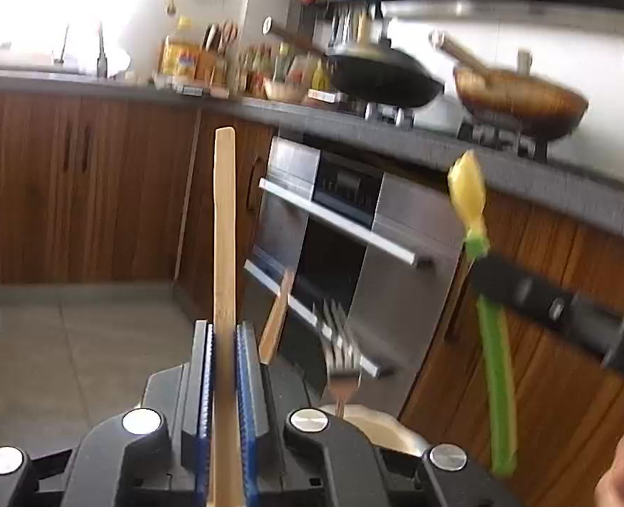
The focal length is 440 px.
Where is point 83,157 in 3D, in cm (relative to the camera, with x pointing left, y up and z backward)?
(70.5, 30.2, -122.2)

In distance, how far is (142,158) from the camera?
1343 millimetres

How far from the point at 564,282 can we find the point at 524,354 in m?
0.12

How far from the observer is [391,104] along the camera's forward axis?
1.10 m

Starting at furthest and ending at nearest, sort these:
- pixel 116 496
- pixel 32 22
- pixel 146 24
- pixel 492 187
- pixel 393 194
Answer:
pixel 146 24 > pixel 32 22 > pixel 393 194 > pixel 492 187 > pixel 116 496

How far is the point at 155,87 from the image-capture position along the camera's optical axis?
126.8 centimetres

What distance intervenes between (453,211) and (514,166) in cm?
13.9

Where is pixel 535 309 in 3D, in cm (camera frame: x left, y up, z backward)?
(-8.7, -2.2, -15.4)

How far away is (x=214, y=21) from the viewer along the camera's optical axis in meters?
1.77

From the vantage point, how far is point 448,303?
67.4 centimetres

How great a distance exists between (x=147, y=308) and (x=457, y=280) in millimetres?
1194

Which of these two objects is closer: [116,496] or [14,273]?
[116,496]

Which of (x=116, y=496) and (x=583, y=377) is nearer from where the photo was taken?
(x=116, y=496)

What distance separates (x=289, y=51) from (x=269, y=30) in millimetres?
765

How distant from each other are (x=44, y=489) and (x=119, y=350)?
52.35 inches

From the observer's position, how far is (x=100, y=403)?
101.0cm

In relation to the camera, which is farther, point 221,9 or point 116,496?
point 221,9

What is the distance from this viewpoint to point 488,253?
17.0cm

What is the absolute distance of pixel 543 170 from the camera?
0.51m

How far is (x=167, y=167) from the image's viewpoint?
140.6 cm

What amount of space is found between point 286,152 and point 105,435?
982 mm

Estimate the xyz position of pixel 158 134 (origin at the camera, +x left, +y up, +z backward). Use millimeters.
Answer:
(493, 389, -1344)

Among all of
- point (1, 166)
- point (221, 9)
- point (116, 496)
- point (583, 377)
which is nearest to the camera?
point (116, 496)
